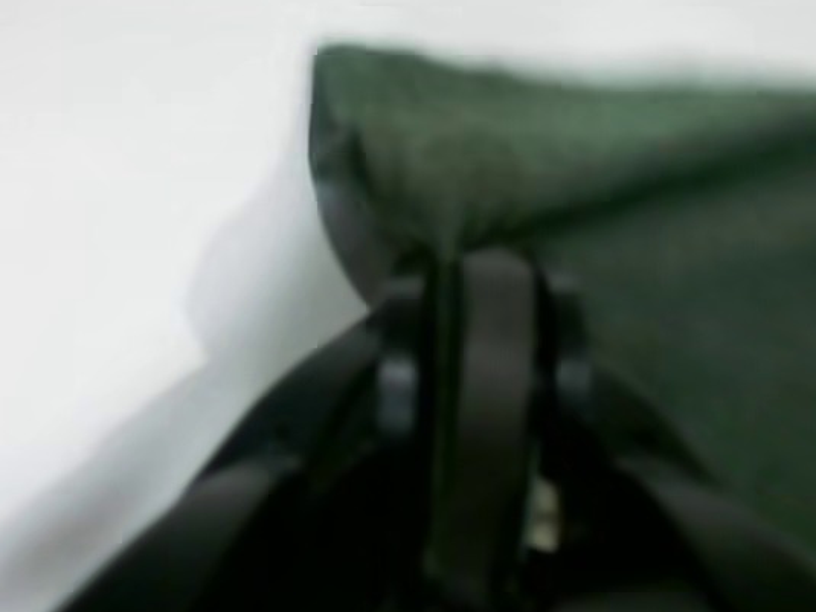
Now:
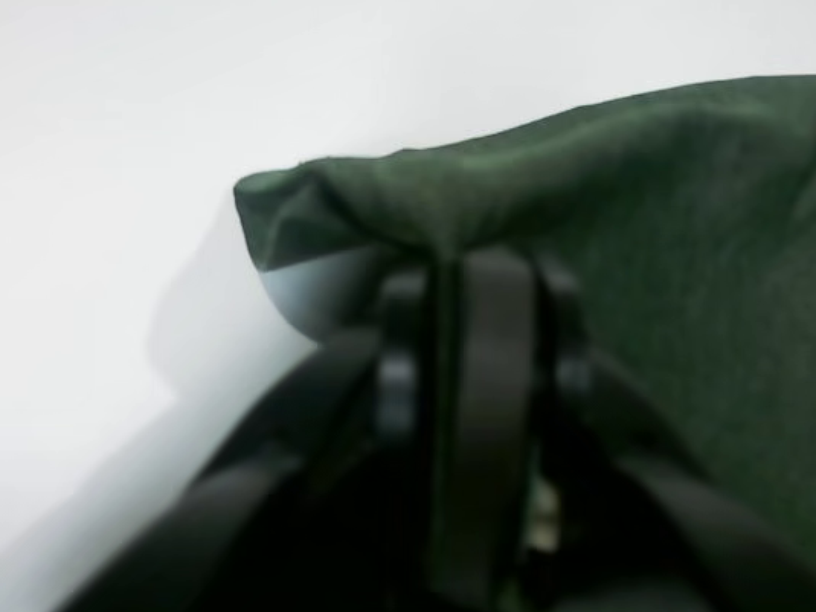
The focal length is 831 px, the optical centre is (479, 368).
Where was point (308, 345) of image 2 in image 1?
hidden
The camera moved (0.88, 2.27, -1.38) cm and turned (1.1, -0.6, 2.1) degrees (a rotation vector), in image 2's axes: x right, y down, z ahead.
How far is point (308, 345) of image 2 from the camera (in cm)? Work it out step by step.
Match in image 1: hidden, so can't triangulate
Depth ≈ 16.6 cm
